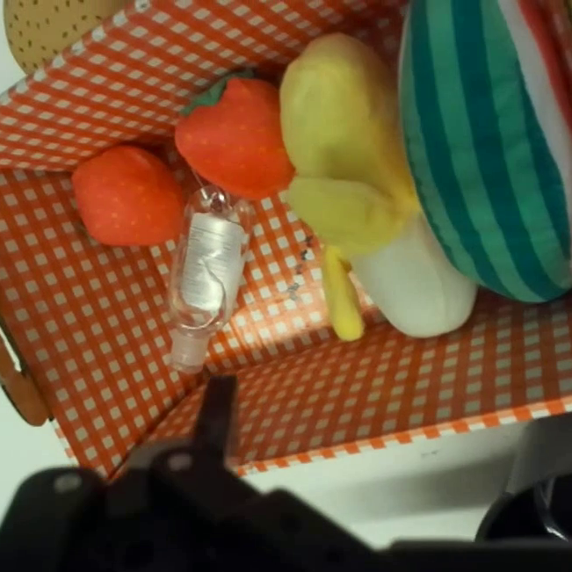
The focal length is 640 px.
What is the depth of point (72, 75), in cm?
24.9
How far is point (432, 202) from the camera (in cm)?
21.6
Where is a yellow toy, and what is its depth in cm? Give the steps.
Pixel: (352, 194)
Opposite edges: (304, 51), (416, 335)
Size in the image = √((416 - 304)² + (335 - 51)²) = 305 px
True size ≈ 12.0 cm
Depth = focal length · true size / size in the image = 640 · 12.0 / 305 = 25.2 cm
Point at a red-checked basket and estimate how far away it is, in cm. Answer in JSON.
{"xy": [387, 389], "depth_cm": 26.8}
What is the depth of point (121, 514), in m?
0.110
